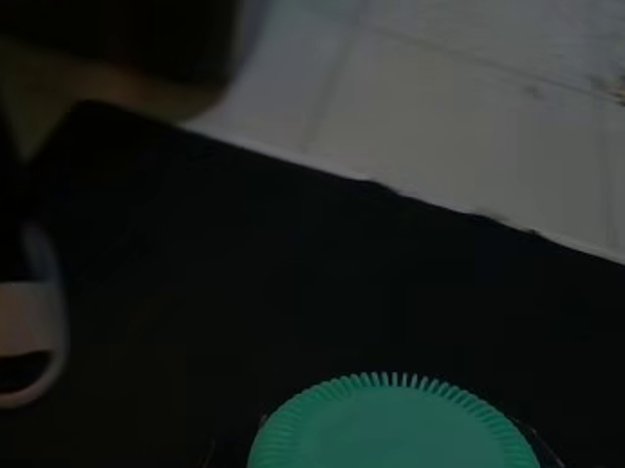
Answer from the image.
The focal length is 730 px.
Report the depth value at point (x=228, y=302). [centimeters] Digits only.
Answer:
98.2
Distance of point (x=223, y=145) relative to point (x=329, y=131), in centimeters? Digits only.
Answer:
20.0
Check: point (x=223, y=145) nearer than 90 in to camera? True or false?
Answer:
True.
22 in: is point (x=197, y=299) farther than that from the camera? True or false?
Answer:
True.
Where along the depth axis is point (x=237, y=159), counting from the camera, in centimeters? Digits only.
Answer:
120.4
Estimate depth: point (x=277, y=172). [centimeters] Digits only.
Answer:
119.8
